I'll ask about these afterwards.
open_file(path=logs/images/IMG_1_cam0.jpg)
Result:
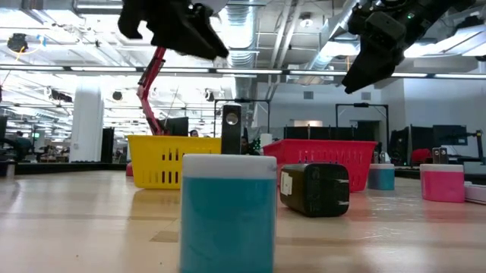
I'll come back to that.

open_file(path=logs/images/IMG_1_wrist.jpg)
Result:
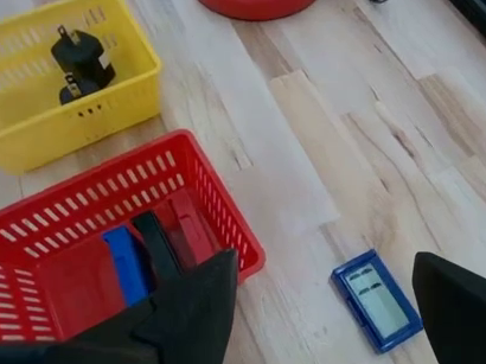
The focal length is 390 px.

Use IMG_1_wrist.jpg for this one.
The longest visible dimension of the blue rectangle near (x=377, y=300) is 2.5 inches.
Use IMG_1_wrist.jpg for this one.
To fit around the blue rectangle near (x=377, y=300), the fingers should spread 1.4 inches.
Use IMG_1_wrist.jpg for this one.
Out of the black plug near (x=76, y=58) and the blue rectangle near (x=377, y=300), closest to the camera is the blue rectangle.
